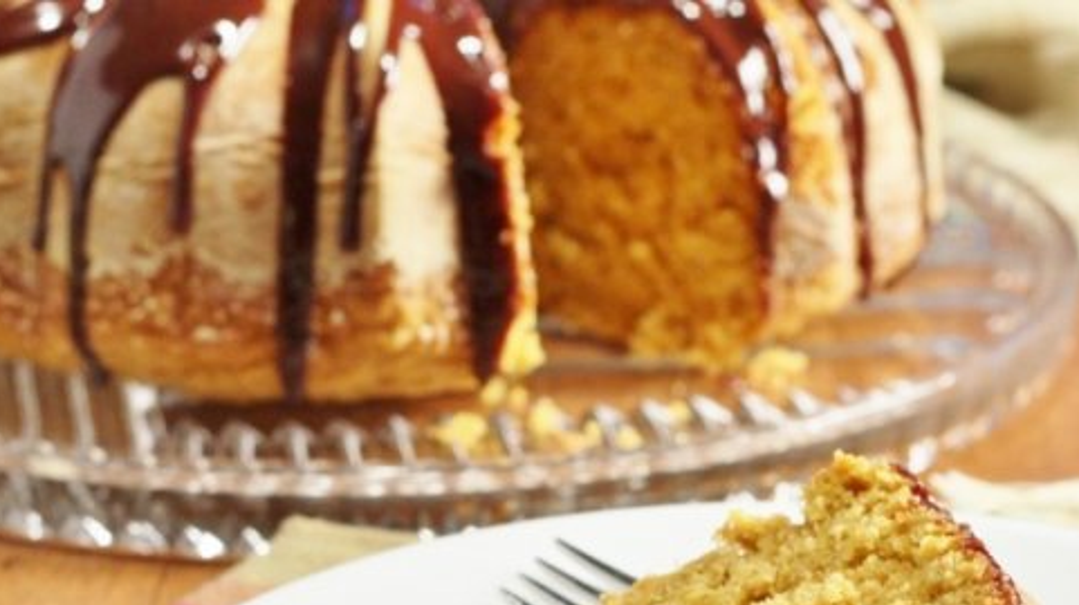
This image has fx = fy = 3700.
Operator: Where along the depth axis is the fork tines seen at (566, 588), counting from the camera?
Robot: 28.4in
